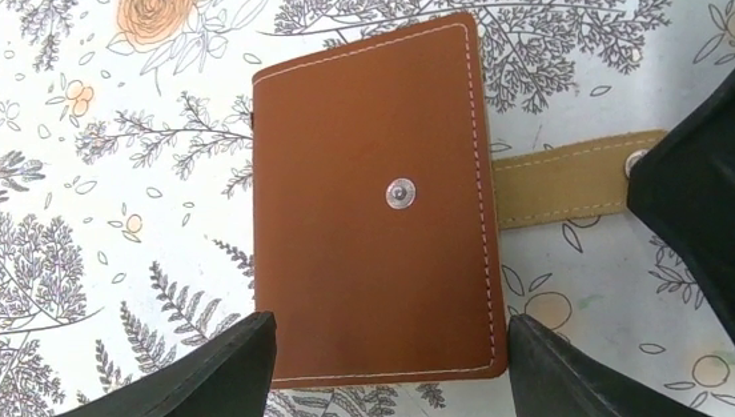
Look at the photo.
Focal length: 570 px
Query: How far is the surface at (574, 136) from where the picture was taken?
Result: About 16.4 centimeters.
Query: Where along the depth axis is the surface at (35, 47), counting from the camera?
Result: Estimated at 27.0 centimeters.
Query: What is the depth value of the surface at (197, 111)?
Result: 22.3 centimeters, roughly.
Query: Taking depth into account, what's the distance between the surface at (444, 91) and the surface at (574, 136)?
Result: Estimated: 4.0 centimeters.
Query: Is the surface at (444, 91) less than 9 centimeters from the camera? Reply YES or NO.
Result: NO.
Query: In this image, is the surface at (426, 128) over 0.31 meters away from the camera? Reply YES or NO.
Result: NO.
